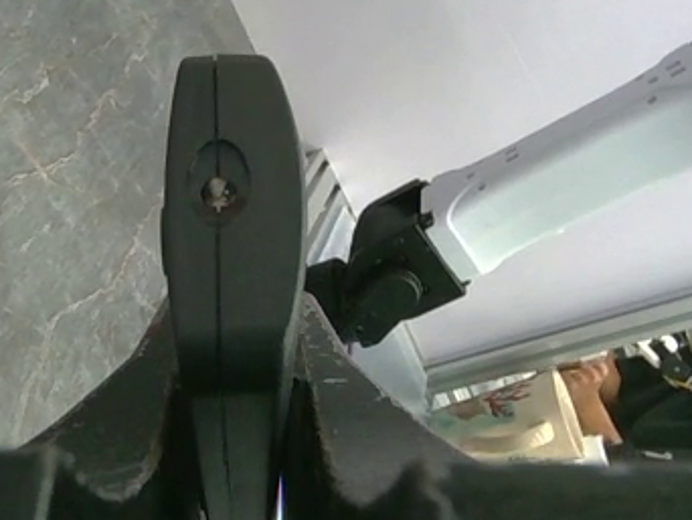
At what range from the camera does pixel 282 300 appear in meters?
0.074

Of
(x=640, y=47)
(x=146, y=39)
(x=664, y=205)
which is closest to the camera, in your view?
(x=146, y=39)

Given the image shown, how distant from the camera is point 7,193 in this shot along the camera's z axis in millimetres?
371

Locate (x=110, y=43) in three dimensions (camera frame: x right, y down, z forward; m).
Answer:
(-0.158, -0.145, 0.509)

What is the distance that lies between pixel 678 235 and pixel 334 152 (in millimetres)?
359

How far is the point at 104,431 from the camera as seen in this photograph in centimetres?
8.0

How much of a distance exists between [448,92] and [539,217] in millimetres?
340

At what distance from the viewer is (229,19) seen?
732 mm

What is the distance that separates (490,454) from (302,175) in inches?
31.29

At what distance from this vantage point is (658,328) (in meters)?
0.865

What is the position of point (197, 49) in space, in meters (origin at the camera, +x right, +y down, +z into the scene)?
(-0.123, -0.175, 0.639)

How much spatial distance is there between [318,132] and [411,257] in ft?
1.173

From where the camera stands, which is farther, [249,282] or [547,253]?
[547,253]

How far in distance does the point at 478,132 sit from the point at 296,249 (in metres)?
0.777

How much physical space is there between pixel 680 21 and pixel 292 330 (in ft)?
2.584

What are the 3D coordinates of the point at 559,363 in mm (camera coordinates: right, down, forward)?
(228, 110, 899)

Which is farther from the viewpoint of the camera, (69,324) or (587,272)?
(587,272)

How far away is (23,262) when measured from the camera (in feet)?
1.207

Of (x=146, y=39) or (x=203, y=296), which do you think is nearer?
(x=203, y=296)

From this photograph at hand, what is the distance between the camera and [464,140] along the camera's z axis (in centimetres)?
83.2

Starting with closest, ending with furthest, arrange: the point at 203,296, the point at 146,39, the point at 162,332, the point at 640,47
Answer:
the point at 203,296, the point at 162,332, the point at 146,39, the point at 640,47

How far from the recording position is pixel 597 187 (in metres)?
0.489

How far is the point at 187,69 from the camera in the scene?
0.079m
